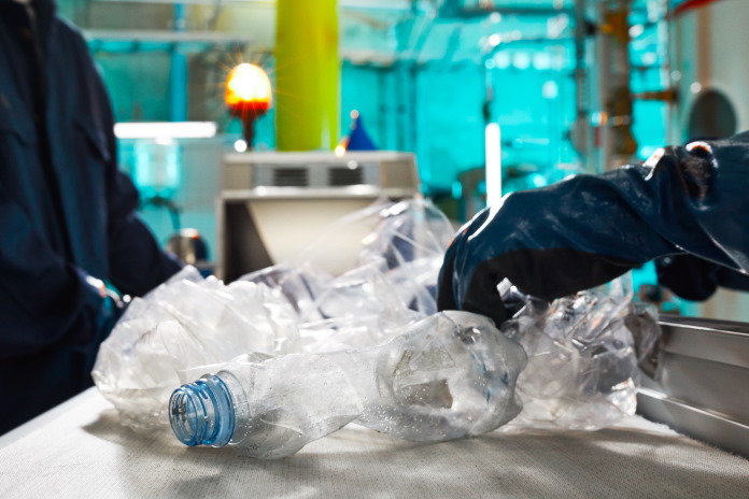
Estimate the distance from the camera to pixel (243, 409). Report lengths in cm. Round it. Write numbers in words. Forty-seven centimetres.
In this picture, how far from the camera is the clear plastic bottle at (359, 389) (cm)? Round it. Write numbers in words. Fifty centimetres.
Please give distance of the plastic bottle neck at (202, 412) from the clear plastic bottle at (359, 389). Report lengths in cm. Round it. Write numbers in words. Eight centimetres.
From where this photo was taken, how far away is the plastic bottle neck (cm)? Round it. Write numbers in words. Forty-six centimetres.
What distance is pixel (280, 394) from the camera at (cm)? Round it. Write numbers in words. Forty-eight centimetres.
How far are pixel (280, 394) and pixel (243, 409) from each other (cm)? Round it. Write numbers in words. Two centimetres.
